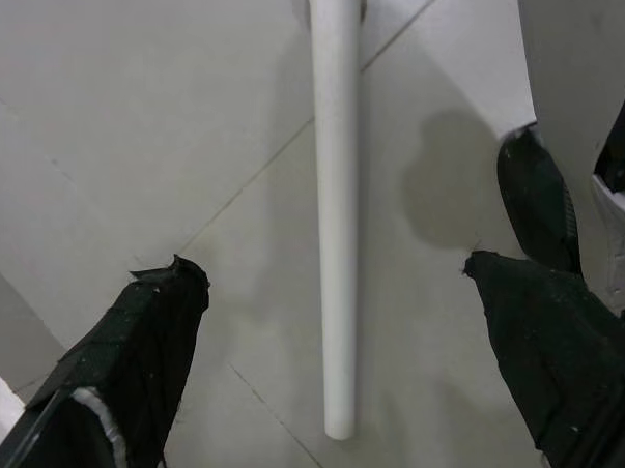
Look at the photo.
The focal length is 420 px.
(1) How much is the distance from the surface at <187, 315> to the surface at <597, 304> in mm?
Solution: 76 millimeters
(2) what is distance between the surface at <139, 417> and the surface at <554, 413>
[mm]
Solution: 70 millimeters
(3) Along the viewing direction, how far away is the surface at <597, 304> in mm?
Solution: 71 millimeters
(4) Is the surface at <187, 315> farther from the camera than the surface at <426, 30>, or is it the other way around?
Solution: the surface at <426, 30>
